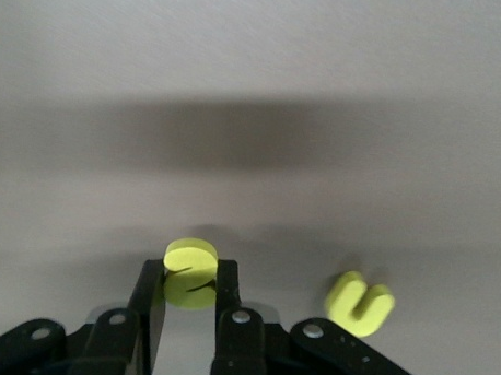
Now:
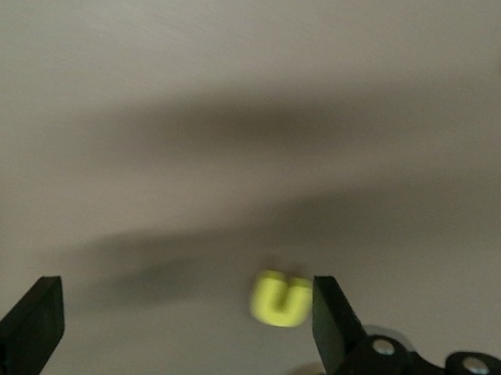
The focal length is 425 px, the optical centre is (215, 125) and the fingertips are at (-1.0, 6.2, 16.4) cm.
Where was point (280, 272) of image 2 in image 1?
[362, 275]
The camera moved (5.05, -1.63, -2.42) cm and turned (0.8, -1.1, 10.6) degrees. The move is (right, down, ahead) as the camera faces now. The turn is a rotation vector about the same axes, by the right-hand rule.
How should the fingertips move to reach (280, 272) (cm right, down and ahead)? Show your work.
Match in image 1: (362, 275)
Lens distortion: small
Corrected for the turn = (362, 275) rotated by (-0.8, 1.1, -10.6) degrees = (398, 252)
Disparity in x = 398 - 280 = 118 px
Pixels from centre = 398 - 215 = 183 px
Depth = (focal length * move right - pixels from centre * move ahead) / disparity = (425 * 5.05 - 183 * (-2.42)) / 118 = (2146.25 - (-442.86)) / 118 = 2589.11 / 118 = 21.9 cm
Right of the camera = (x - centre x) * depth / focal length = (280 - 215) * 21.9 / 425 = 3.3 cm
Down from the camera = (y - centre y) * depth / focal length = (272 - 125) * 21.9 / 425 = 7.6 cm
From the fingertips = (right, down, depth) - fingertips = (3.3, 7.6, 21.9) - (-1.0, 6.2, 16.4) = (4.3, 1.4, 5.5) cm
Is that point where the fingertips would close? no
